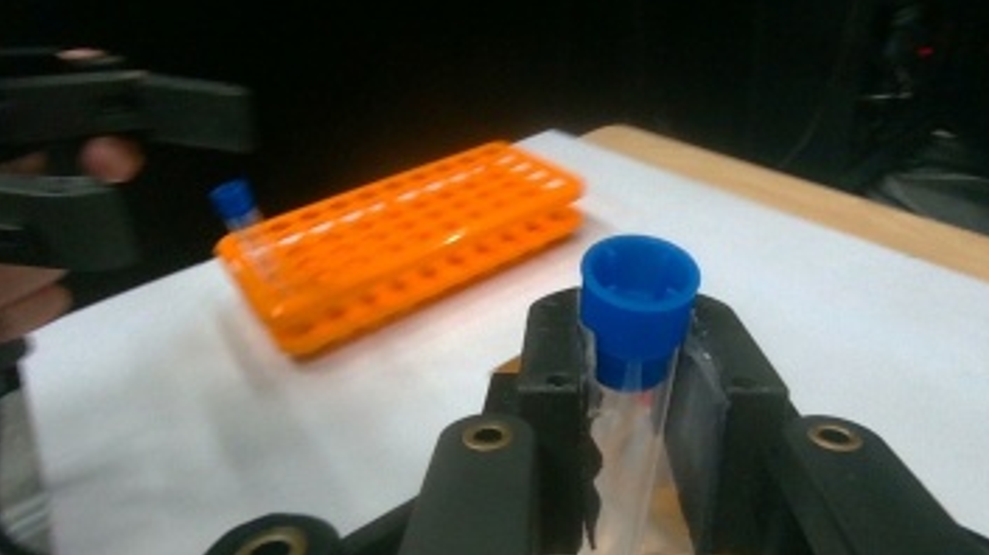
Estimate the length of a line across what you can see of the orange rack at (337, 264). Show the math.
Actual span ≈ 23.7 cm
Opposite edges: (250, 302), (575, 177)
Apparent span = √((575 − 250)² + (302 − 177)²) = 348 px
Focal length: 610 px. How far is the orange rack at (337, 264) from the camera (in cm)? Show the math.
Depth = focal length × actual span ÷ apparent span = 610 × 23.7 ÷ 348 = 41.5 cm
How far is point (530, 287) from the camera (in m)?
0.430
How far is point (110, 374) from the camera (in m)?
0.391
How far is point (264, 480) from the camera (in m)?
0.310
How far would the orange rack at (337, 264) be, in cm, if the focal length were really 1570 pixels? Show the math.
Depth = focal length × actual span ÷ apparent span = 1570 × 23.7 ÷ 348 = 106.9 cm
